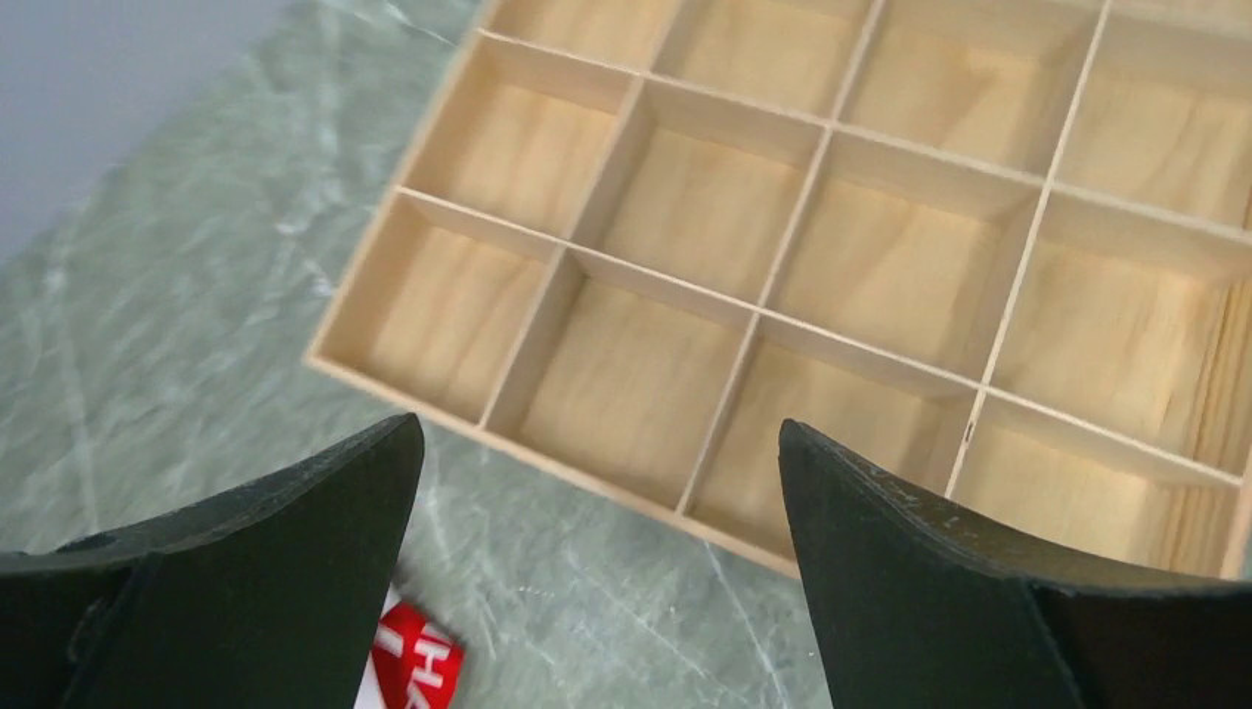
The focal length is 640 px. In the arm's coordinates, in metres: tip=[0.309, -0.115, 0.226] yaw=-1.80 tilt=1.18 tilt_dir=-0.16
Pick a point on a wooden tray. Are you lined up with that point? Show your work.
Wooden tray: at (547, 464)
Where the gripper would land if lowered straight down: (675, 500)
Gap right in the picture ≈ -0.060 m
Gap up in the picture ≈ 0.014 m
Picture right, in the arm's axes = (cos(yaw), sin(yaw)) = (cos(-1.80), sin(-1.80)) = (-0.227, -0.974)
Picture up, in the arm's axes = (-sin(yaw), cos(yaw)) = (0.974, -0.227)
Move = gap right * picture right + gap up * picture up = -0.060 * (-0.227, -0.974) + 0.014 * (0.974, -0.227) = (0.027, 0.055) m
Target = tip + move = (0.309, -0.115) + (0.027, 0.055) = (0.336, -0.060) m
Distance to move = sqrt(0.027^2 + 0.055^2) = 0.061 m
Lined up (within 0.02 m)? 0.061 >= 0.02, so no
